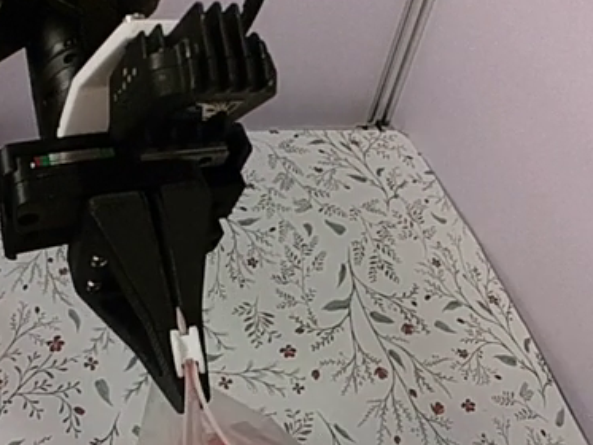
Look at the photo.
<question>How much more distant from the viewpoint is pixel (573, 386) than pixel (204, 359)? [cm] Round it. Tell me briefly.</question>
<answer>About 42 centimeters.</answer>
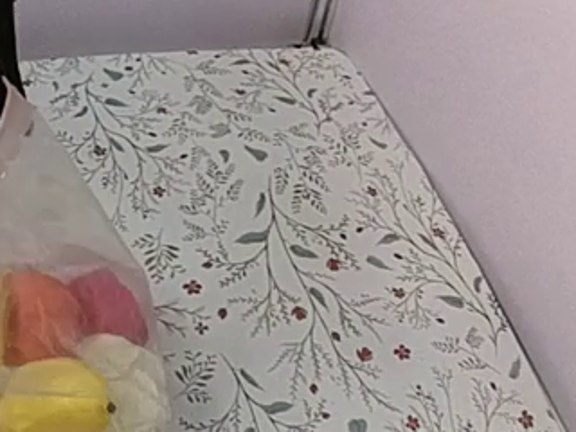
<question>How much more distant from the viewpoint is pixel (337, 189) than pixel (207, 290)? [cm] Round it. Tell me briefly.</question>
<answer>About 13 centimeters.</answer>
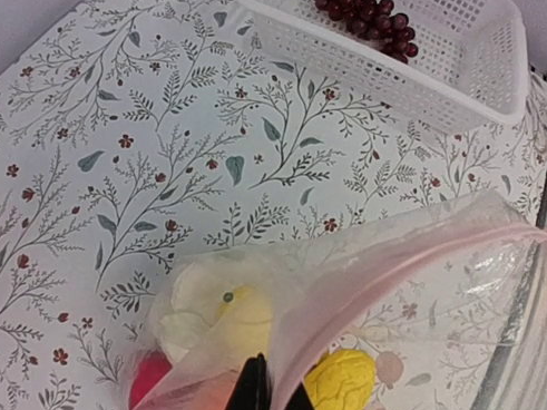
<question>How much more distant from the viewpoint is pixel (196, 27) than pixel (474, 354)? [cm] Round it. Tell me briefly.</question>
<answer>About 10 centimeters.</answer>
